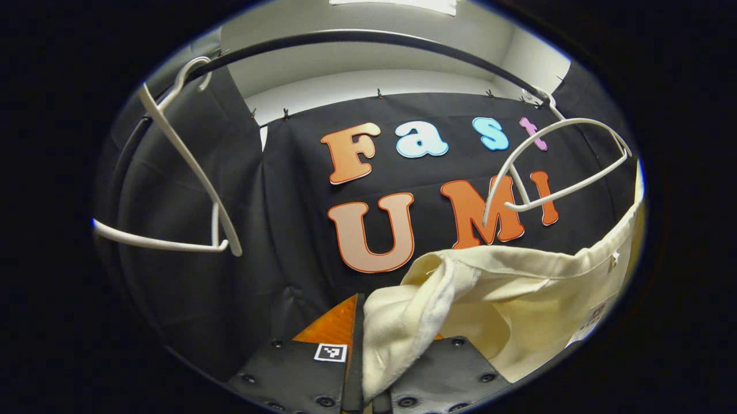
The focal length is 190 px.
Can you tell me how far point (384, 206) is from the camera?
691 millimetres

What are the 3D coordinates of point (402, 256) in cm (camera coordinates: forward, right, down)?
(62.9, 12.4, 19.4)

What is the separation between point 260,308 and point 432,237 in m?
0.68

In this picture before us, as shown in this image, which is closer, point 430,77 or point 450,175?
point 450,175

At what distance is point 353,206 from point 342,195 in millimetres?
75

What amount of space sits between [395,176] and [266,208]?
56.7cm

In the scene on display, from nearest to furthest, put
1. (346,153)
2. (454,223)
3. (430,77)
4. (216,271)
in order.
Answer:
(216,271) < (454,223) < (346,153) < (430,77)

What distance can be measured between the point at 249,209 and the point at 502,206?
102.8 centimetres

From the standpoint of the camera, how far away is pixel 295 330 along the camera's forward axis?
0.49m

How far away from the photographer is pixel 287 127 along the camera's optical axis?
0.87 m

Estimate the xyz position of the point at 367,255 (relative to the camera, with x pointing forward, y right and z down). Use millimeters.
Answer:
(651, -2, 193)

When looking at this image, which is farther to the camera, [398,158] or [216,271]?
[398,158]

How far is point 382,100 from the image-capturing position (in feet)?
2.82

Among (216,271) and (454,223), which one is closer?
(216,271)

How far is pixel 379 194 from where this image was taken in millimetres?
709

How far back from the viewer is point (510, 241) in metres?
0.57

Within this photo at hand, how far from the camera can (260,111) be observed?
1.23 m

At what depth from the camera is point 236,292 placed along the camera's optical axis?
1.351ft

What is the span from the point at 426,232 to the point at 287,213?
56.2 centimetres

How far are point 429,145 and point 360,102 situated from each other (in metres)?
0.50

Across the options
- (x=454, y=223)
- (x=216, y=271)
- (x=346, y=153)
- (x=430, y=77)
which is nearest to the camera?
(x=216, y=271)

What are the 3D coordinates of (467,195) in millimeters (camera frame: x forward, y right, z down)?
(644, 387, -61)

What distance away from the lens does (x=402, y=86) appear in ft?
4.29
